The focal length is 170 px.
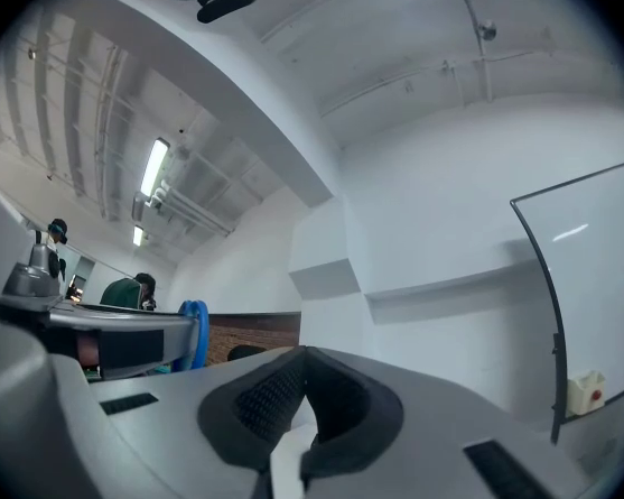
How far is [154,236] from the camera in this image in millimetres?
3420

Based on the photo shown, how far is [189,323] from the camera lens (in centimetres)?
11.0

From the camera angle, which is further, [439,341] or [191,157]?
[191,157]

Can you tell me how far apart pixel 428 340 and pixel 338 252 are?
655 millimetres

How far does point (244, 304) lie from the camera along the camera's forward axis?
1.512 metres

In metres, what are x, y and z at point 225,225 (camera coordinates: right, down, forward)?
(-1.415, -0.400, 2.607)

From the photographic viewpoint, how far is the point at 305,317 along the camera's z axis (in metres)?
0.983

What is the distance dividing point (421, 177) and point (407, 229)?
0.444 m

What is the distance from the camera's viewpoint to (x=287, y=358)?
8.7 centimetres

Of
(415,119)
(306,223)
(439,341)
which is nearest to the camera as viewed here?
(439,341)

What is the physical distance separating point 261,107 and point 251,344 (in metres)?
1.783

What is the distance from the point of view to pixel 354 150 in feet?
5.360

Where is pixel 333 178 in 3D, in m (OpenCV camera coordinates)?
(0.163, -0.546, 1.259)

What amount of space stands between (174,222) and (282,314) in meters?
3.440

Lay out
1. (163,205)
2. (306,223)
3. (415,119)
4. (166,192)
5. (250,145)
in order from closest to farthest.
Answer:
(250,145), (306,223), (415,119), (166,192), (163,205)

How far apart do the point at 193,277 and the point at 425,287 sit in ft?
12.142

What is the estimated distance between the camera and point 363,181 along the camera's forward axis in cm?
132.0

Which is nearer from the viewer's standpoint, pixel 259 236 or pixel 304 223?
pixel 304 223

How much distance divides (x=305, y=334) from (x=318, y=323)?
11.3 cm

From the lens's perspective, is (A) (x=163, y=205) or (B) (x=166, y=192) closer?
(B) (x=166, y=192)

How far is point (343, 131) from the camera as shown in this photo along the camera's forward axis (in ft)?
5.280

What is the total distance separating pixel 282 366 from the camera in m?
0.079

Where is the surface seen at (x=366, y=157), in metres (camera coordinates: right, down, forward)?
(0.510, -0.865, 1.455)
